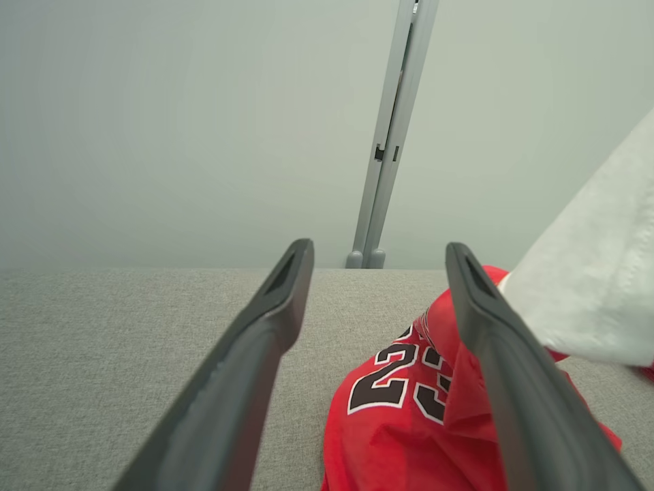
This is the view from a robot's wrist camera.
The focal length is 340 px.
Query: From this vantage point, how far off is the spot at pixel (331, 52)? Measure in metres. Round it. Reply in plain English.
Result: 0.55 m from the camera.
Query: Need depth of the spot at pixel (319, 27) from the camera. Measure in metres. Round it. Reply in plain English.
Result: 0.53 m or so.
Query: Any idea how far the spot at pixel (182, 352) is from the spot at pixel (474, 93)? Measure in metres. Round it. Reply in plain English.
Result: Straight line: 0.69 m.
Query: Estimate the distance between the camera and the spot at pixel (63, 155). Measure in metres. Round it. Reply in plain English.
Result: The spot at pixel (63, 155) sits about 0.50 m away.
Query: When you look at this photo, can you tell me which of the two, the spot at pixel (520, 34) or the spot at pixel (43, 91), is positioned farther away from the camera that took it? Reply in plain English.
Result: Probably the spot at pixel (520, 34).
